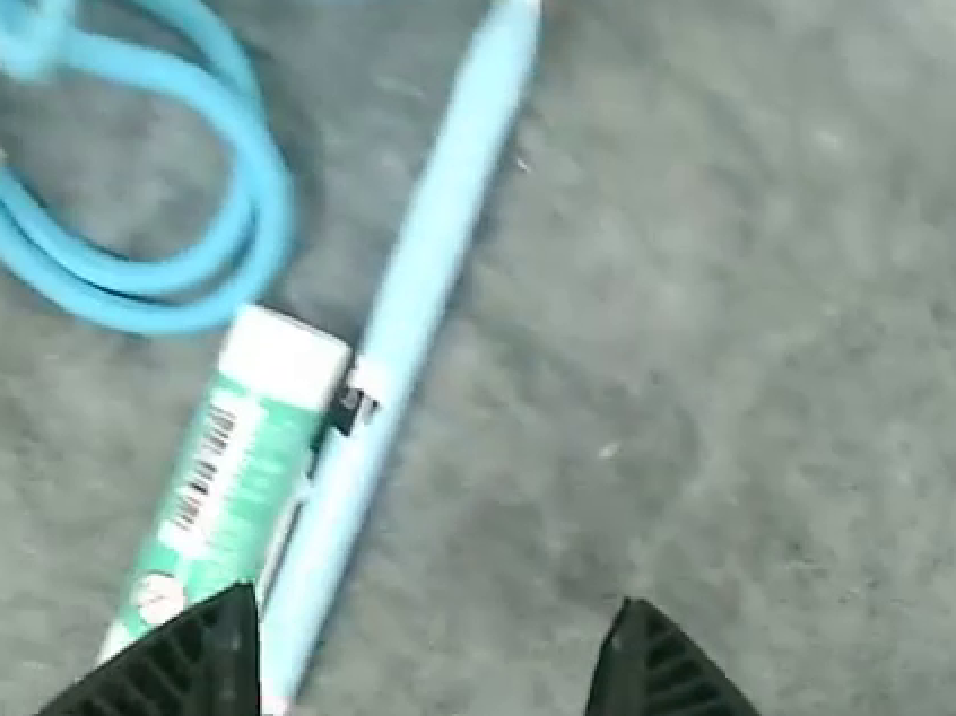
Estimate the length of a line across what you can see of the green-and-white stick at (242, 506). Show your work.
True span ~ 2.1 cm
Endpoints: (172, 479), (286, 524)
Span in pixels = sqrt((286 - 172)**2 + (524 - 479)**2) = 123 px
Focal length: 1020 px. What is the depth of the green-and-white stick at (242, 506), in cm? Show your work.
Distance from the camera = focal length * true span / span in pixels = 1020 * 2.1 / 123 = 17.4 cm
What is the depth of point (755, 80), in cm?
17.6
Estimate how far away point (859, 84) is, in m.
0.177
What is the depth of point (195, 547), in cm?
17.1
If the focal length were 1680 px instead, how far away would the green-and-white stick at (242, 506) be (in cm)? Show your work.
Distance from the camera = focal length * true span / span in pixels = 1680 * 2.1 / 123 = 28.7 cm
